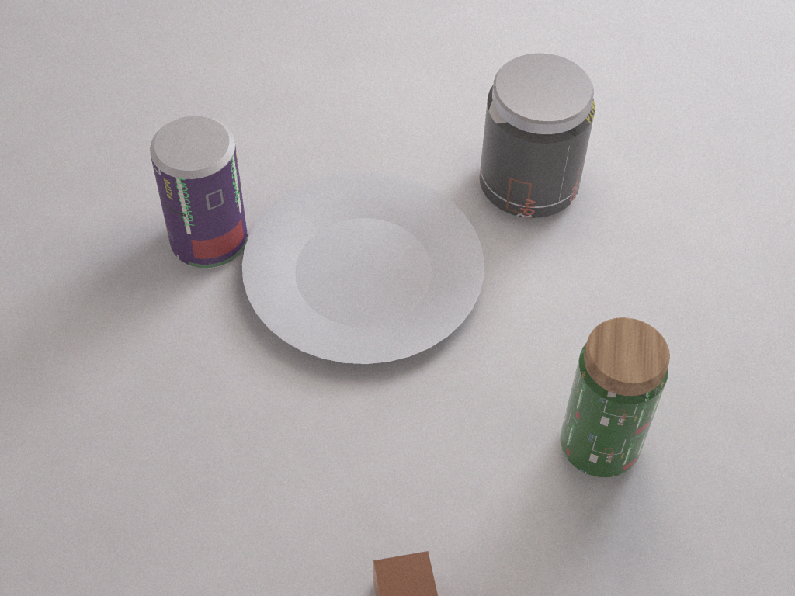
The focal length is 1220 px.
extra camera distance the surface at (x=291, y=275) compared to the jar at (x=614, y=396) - 19.3 cm
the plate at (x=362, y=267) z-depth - 102.6 cm
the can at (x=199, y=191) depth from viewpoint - 94.4 cm
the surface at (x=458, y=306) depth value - 99.2 cm
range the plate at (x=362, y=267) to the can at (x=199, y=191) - 15.9 cm
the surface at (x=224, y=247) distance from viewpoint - 100.8 cm
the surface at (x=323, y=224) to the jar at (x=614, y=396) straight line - 33.5 cm
